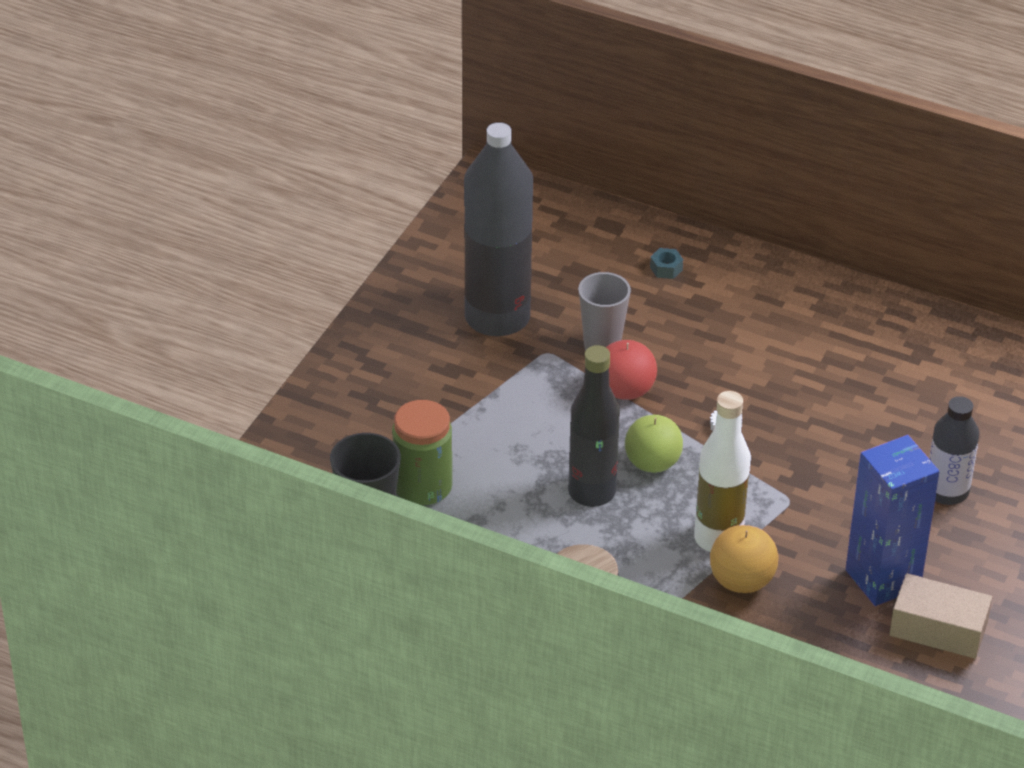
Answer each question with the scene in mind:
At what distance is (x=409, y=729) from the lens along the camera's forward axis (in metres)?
3.002

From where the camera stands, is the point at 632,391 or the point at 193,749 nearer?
the point at 193,749

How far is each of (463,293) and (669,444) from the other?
1.424ft

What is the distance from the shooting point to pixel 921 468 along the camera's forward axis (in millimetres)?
3327

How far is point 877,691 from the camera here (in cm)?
263.4

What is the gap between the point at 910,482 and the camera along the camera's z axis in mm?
3312

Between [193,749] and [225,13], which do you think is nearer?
[193,749]

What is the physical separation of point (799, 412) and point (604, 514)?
31.5 centimetres

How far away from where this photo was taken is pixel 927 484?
3.330 meters

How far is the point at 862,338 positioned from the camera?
149.15 inches

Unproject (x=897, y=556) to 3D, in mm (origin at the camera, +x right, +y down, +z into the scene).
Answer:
(457, 204, 3396)

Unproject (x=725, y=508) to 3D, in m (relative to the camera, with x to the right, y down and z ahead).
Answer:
(0.257, 0.150, 3.448)

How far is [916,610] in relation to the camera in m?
3.373

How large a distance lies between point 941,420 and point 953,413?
3.1 cm

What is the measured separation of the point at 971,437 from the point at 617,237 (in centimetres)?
65.8

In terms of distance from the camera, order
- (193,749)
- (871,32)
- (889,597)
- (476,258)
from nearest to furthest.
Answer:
1. (193,749)
2. (889,597)
3. (476,258)
4. (871,32)

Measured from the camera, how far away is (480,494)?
3571 mm
